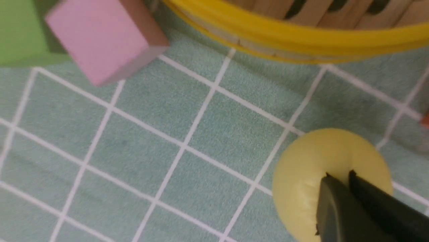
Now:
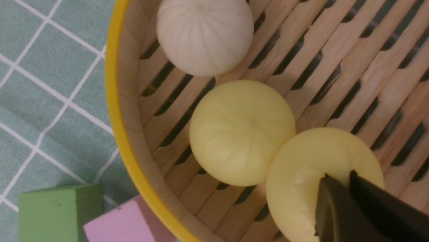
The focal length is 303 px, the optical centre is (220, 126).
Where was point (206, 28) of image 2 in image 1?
out of view
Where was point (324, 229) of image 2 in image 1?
on the gripper
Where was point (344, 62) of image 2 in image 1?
out of view
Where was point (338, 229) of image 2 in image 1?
on the gripper
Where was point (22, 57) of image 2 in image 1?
out of view
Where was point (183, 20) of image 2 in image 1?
out of view
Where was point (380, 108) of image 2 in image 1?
out of view
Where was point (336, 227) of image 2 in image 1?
on the gripper
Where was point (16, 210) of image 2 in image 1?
out of view
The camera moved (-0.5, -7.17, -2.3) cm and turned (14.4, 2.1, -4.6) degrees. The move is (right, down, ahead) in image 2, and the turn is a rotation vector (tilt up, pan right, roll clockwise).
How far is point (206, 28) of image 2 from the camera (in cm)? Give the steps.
Same point in image 1: out of view, so can't triangulate
Depth by eye ≈ 14.7 cm
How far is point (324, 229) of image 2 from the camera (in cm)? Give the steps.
Same point in image 1: it moves with the camera, so can't triangulate
Depth by eye ≈ 10.5 cm
